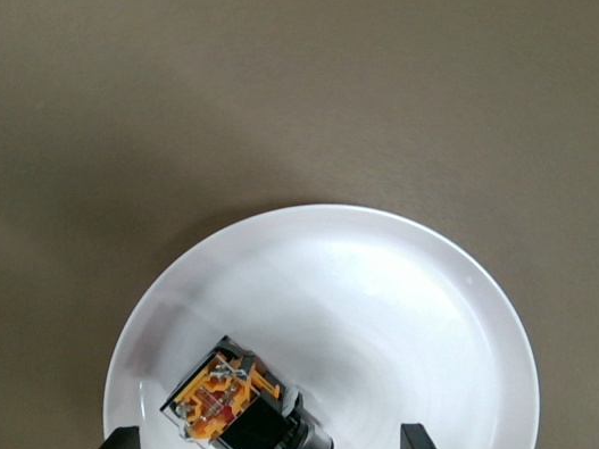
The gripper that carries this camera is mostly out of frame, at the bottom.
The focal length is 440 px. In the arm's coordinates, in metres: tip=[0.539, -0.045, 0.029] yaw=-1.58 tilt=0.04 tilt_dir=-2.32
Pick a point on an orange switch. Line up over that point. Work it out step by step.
Orange switch: at (249, 417)
Going straight down, the gripper lands at: (270, 422)
Offset right in the picture ≈ -0.009 m
Offset up in the picture ≈ 0.002 m
Picture right, in the arm's axes = (cos(yaw), sin(yaw)) = (cos(-1.58), sin(-1.58)) = (-0.009, -1.000)
Picture up, in the arm's axes = (-sin(yaw), cos(yaw)) = (1.000, -0.009)
Move = offset right × picture right + offset up × picture up = -0.009 × (-0.009, -1.000) + 0.002 × (1.000, -0.009) = (0.002, 0.009) m
New position = tip + move = (0.539, -0.045) + (0.002, 0.009) = (0.541, -0.036) m
Distance to move = √(0.002² + 0.009²) = 0.009 m
Lined up before the move (within 0.02 m)? 0.009 < 0.02, so yes
